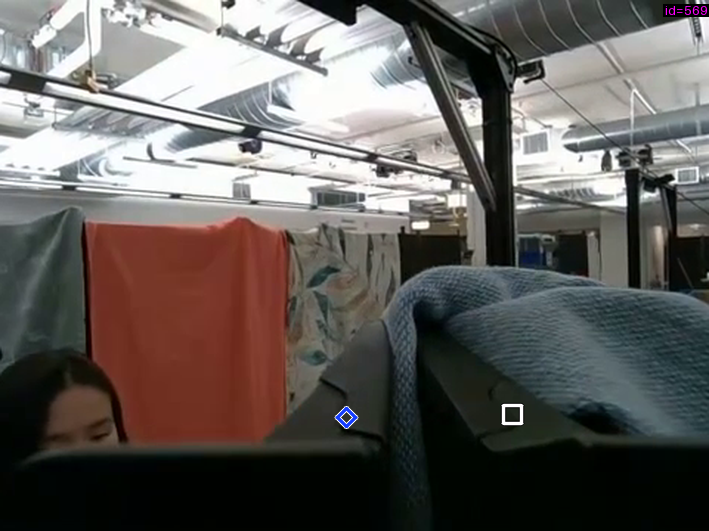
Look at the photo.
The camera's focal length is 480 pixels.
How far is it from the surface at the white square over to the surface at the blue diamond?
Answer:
22mm
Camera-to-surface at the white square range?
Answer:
63mm
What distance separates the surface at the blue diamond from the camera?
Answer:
62mm
